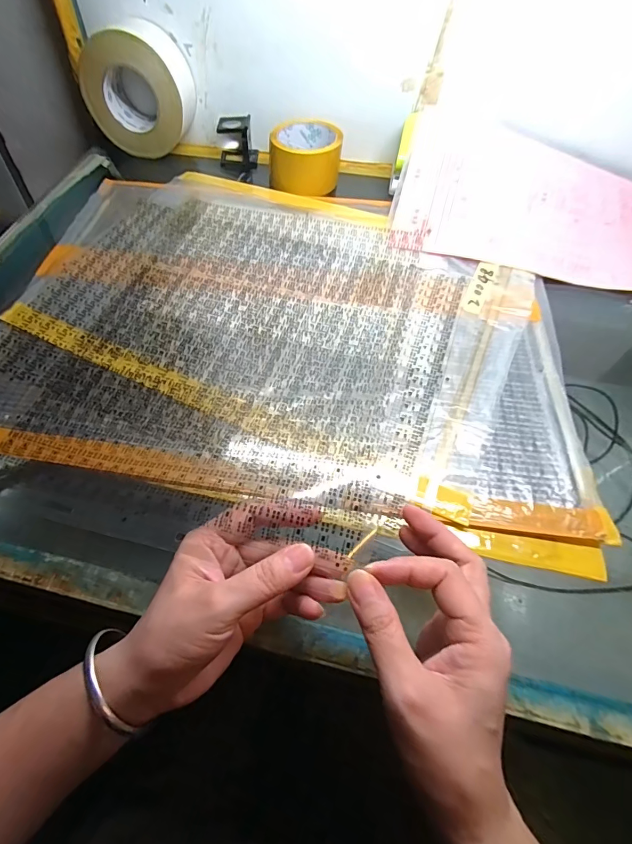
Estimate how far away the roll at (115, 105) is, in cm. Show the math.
Edges: (136, 18), (137, 158)
True size: about 19.6 cm
Size in the image = sqrt((137 - 136)^2 + (158 - 18)^2) = 140 px
Focal length: about 400 px
Distance from the camera = focal length * true size / size in the image = 400 * 19.6 / 140 = 56.0 cm
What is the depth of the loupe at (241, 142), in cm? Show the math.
Edges: (235, 116), (242, 180)
True size: about 9.5 cm
Size in the image = sqrt((242 - 235)^2 + (180 - 116)^2) = 64 px
Distance from the camera = focal length * true size / size in the image = 400 * 9.5 / 64 = 59.4 cm
